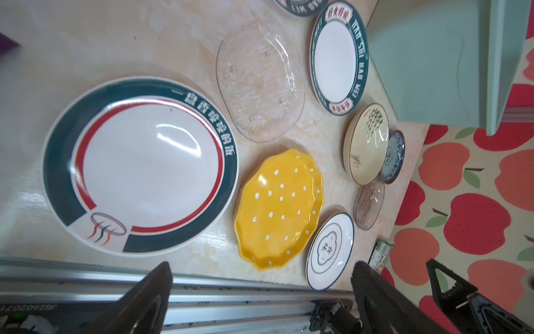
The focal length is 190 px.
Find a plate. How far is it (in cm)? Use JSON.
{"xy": [140, 156], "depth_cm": 20.4}
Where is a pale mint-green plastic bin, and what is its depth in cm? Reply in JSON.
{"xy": [445, 48], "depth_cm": 32.2}
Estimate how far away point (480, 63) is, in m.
0.315
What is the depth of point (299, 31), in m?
0.299
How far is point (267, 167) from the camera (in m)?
0.293
